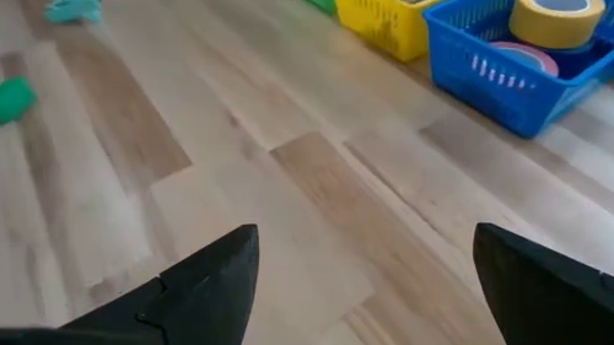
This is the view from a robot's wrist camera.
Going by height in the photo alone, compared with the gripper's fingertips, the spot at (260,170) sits higher.
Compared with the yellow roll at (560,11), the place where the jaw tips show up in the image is lower.
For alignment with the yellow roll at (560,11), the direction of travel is right.
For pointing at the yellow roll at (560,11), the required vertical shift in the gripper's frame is up.
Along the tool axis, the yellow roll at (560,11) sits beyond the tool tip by 0.208 meters.
